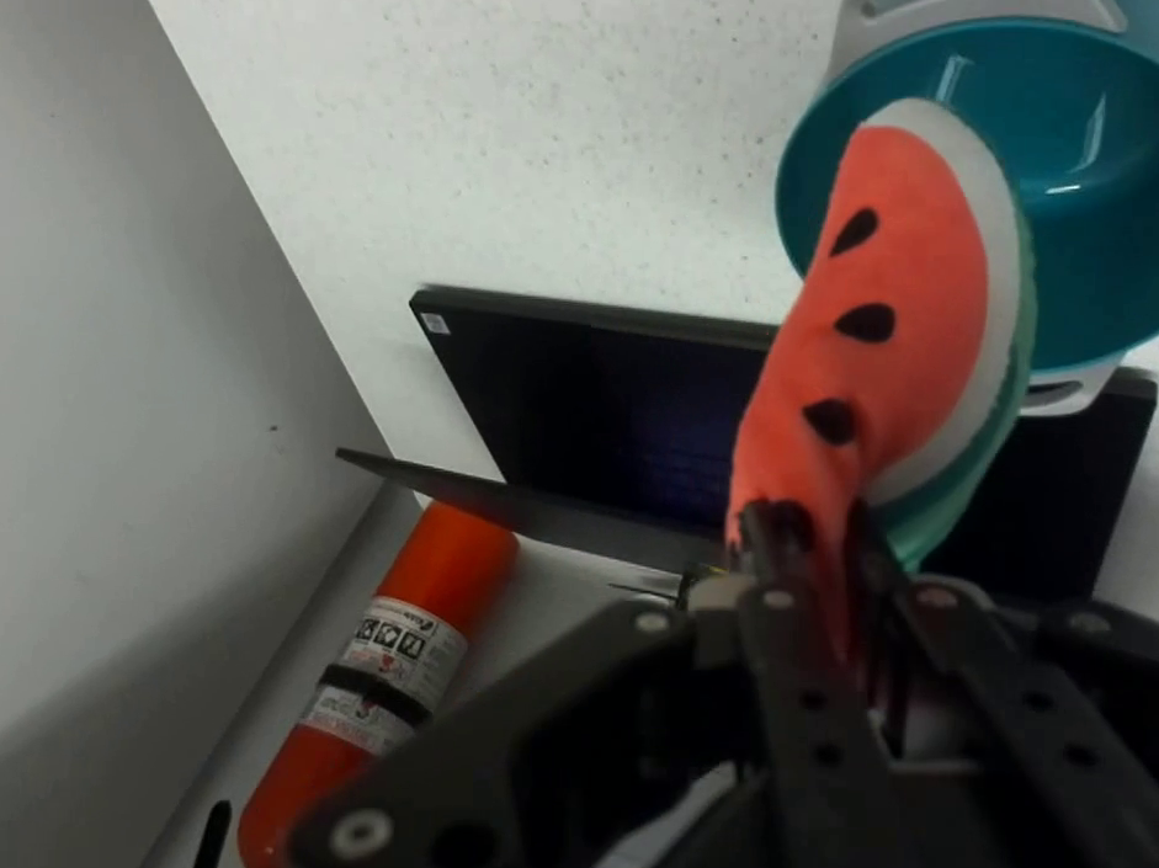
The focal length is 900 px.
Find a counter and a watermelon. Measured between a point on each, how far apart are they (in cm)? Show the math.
Counter: at (606, 171), depth ≈ 37.9 cm
Watermelon: at (909, 277), depth ≈ 17.0 cm
Gap across the image ≈ 10.5 cm
Depth gap = 37.9 - 17.0 = 20.9 cm
Straight-line distance = √(gap across the image² + depth gap²) = √(10.5² + 20.9²) = 23.4 cm
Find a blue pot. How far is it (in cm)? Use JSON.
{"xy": [1141, 235], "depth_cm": 25.9}
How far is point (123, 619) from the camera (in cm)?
56.6
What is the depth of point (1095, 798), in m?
0.081
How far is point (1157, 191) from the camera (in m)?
0.260
